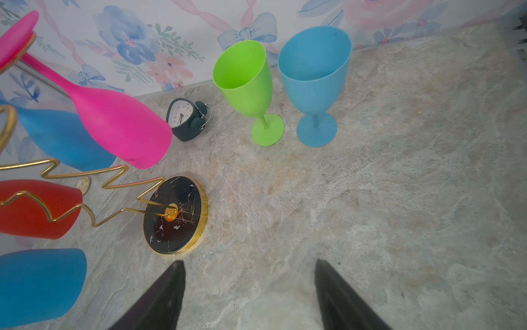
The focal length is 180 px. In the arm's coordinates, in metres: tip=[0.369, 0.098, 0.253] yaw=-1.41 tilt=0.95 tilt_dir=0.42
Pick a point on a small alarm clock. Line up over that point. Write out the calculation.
Small alarm clock: pixel (187, 120)
Where the gripper would land: (297, 260)
Gap right in the picture ≈ -0.210 m
Gap up in the picture ≈ 0.273 m
Picture right, in the arm's axes = (cos(yaw), sin(yaw)) = (cos(-1.41), sin(-1.41)) = (0.160, -0.987)
Picture up, in the arm's axes = (-sin(yaw), cos(yaw)) = (0.987, 0.160)
Move = gap right × picture right + gap up × picture up = -0.210 × (0.160, -0.987) + 0.273 × (0.987, 0.160) = (0.236, 0.251) m
New position = tip + move = (0.369, 0.098) + (0.236, 0.251) = (0.605, 0.349) m
Distance to move = √(0.236² + 0.251²) = 0.345 m
Lined up before moving (within 0.02 m)? 0.345 ≥ 0.02, so no
